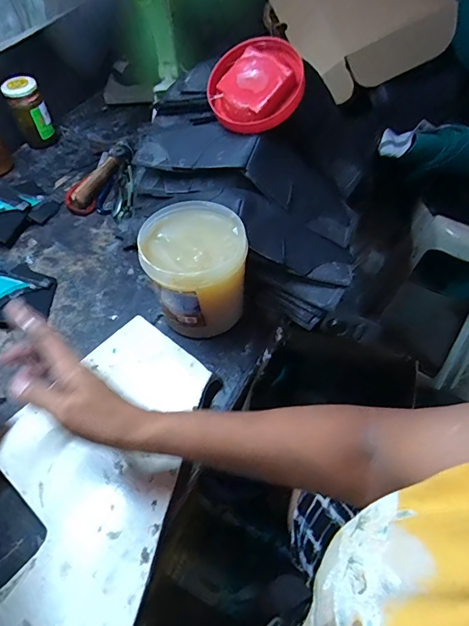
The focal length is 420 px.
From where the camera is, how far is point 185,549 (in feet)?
3.374

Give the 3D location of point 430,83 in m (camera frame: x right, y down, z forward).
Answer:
(0.401, -0.470, 0.856)

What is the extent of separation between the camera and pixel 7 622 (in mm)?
347

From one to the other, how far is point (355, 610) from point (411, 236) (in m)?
0.992

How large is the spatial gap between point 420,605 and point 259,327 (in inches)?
14.62

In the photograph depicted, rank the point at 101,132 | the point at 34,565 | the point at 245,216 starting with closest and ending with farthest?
the point at 34,565 → the point at 245,216 → the point at 101,132

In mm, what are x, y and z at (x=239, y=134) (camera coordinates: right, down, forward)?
(7, -231, 539)

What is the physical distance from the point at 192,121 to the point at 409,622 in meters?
0.600

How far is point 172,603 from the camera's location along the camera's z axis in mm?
971

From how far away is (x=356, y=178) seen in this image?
2.081ft

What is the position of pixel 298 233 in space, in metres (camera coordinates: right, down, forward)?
(0.086, -0.107, 0.562)

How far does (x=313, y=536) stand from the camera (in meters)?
0.533

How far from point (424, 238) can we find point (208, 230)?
70.0cm

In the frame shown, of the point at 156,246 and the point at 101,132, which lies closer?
the point at 156,246

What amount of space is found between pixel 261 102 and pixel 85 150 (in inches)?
17.35

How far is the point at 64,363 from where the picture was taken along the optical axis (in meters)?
0.349

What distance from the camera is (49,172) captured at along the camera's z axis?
2.526 feet

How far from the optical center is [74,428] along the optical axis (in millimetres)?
332

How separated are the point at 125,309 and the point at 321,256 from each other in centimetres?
27.6

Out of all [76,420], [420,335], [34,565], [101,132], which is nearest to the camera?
[76,420]

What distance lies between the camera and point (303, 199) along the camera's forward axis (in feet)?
1.879

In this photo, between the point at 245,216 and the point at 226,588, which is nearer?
the point at 245,216
